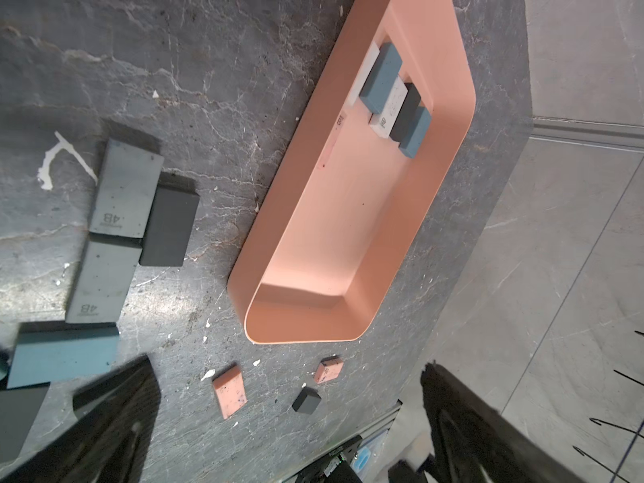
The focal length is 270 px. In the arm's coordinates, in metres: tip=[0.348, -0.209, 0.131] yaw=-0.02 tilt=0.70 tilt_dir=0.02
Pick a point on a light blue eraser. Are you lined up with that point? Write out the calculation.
Light blue eraser: pixel (374, 94)
Where the gripper would land if lowered vertically: (182, 259)
Offset right in the image: about 0.169 m
Offset up in the image: about 0.086 m
Image right, in the arm's axes = (cos(yaw), sin(yaw)) = (cos(-0.02), sin(-0.02)) = (1.000, -0.020)
Image up, in the arm's axes = (-sin(yaw), cos(yaw)) = (0.020, 1.000)
Move = offset right * image right + offset up * image up = 0.169 * (1.000, -0.020) + 0.086 * (0.020, 1.000) = (0.171, 0.083) m
New position = tip + move = (0.348, -0.209) + (0.171, 0.083) = (0.519, -0.126) m
Length of the move = sqrt(0.171^2 + 0.083^2) = 0.190 m
Lined up (within 0.02 m)? 0.190 >= 0.02, so no
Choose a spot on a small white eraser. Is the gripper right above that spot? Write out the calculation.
Small white eraser: pixel (382, 121)
Where the gripper would land if lowered vertically: (182, 259)
Offset right in the image: about 0.185 m
Offset up in the image: about 0.067 m
Image right, in the arm's axes = (cos(yaw), sin(yaw)) = (cos(-0.02), sin(-0.02)) = (1.000, -0.020)
Image up, in the arm's axes = (-sin(yaw), cos(yaw)) = (0.020, 1.000)
Move = offset right * image right + offset up * image up = 0.185 * (1.000, -0.020) + 0.067 * (0.020, 1.000) = (0.186, 0.063) m
New position = tip + move = (0.348, -0.209) + (0.186, 0.063) = (0.534, -0.146) m
Length of the move = sqrt(0.186^2 + 0.063^2) = 0.196 m
Lined up (within 0.02 m)? 0.196 >= 0.02, so no
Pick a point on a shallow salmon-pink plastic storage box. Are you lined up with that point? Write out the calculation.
Shallow salmon-pink plastic storage box: pixel (350, 195)
Where the gripper would land if lowered vertically: (182, 259)
Offset right in the image: about 0.163 m
Offset up in the image: about 0.004 m
Image right, in the arm's axes = (cos(yaw), sin(yaw)) = (cos(-0.02), sin(-0.02)) = (1.000, -0.020)
Image up, in the arm's axes = (-sin(yaw), cos(yaw)) = (0.020, 1.000)
Move = offset right * image right + offset up * image up = 0.163 * (1.000, -0.020) + 0.004 * (0.020, 1.000) = (0.163, 0.001) m
New position = tip + move = (0.348, -0.209) + (0.163, 0.001) = (0.511, -0.208) m
Length of the move = sqrt(0.163^2 + 0.001^2) = 0.163 m
Lined up (within 0.02 m)? 0.163 >= 0.02, so no
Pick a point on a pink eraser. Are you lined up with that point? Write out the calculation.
Pink eraser: pixel (229, 384)
Where the gripper would land if lowered vertically: (182, 259)
Offset right in the image: about 0.021 m
Offset up in the image: about -0.129 m
Image right, in the arm's axes = (cos(yaw), sin(yaw)) = (cos(-0.02), sin(-0.02)) = (1.000, -0.020)
Image up, in the arm's axes = (-sin(yaw), cos(yaw)) = (0.020, 1.000)
Move = offset right * image right + offset up * image up = 0.021 * (1.000, -0.020) + (-0.129) * (0.020, 1.000) = (0.018, -0.129) m
New position = tip + move = (0.348, -0.209) + (0.018, -0.129) = (0.366, -0.338) m
Length of the move = sqrt(0.018^2 + (-0.129)^2) = 0.130 m
Lined up (within 0.02 m)? 0.130 >= 0.02, so no
